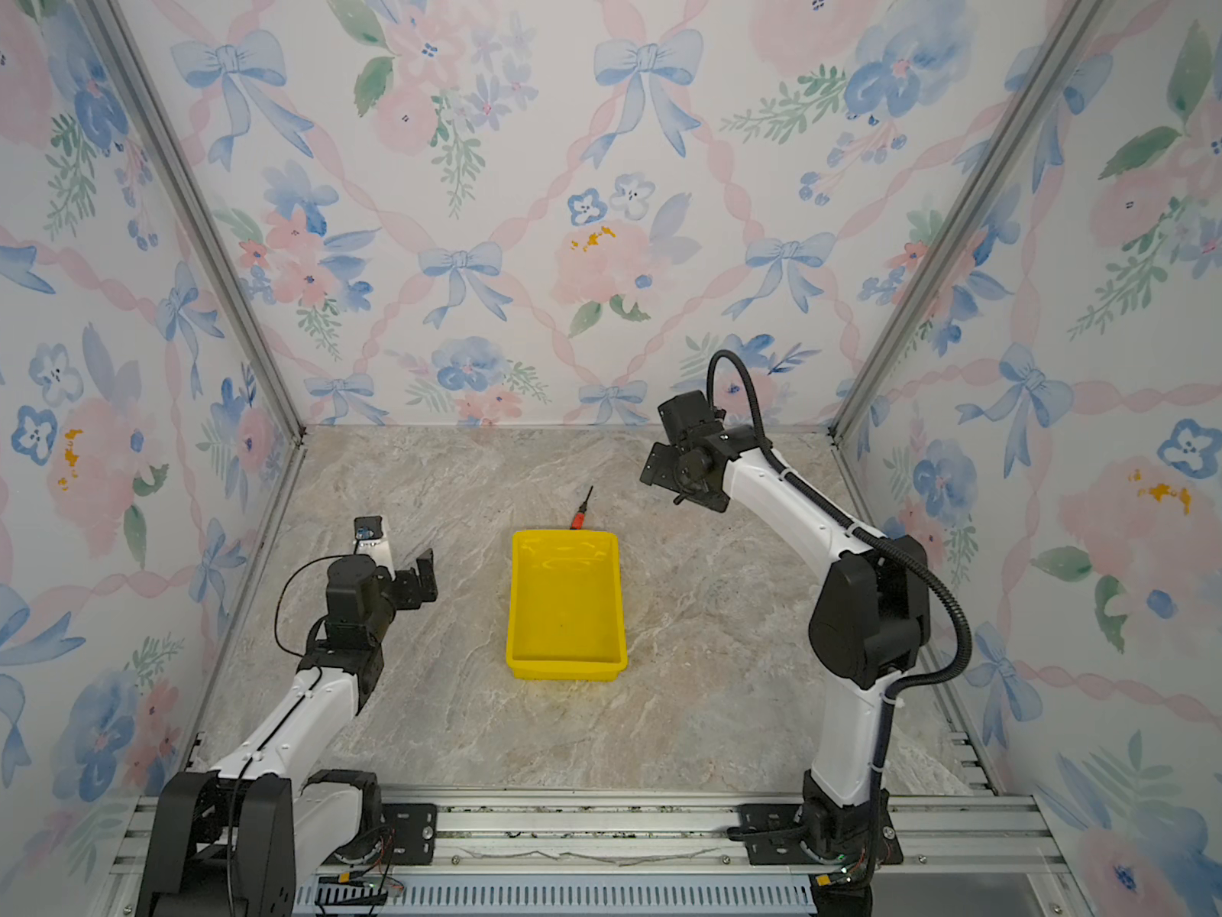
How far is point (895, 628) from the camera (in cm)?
54.0
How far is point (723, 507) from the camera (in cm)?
87.0
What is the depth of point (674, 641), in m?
0.930
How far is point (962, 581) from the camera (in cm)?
91.4
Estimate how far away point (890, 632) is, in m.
0.538
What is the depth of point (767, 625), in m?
0.947
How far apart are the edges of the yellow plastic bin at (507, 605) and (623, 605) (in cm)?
18.2
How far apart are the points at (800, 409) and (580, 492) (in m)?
0.526
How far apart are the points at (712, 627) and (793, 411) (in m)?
0.553
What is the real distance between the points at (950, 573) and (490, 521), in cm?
78.3
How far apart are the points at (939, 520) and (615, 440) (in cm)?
59.2
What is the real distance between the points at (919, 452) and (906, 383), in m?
0.134
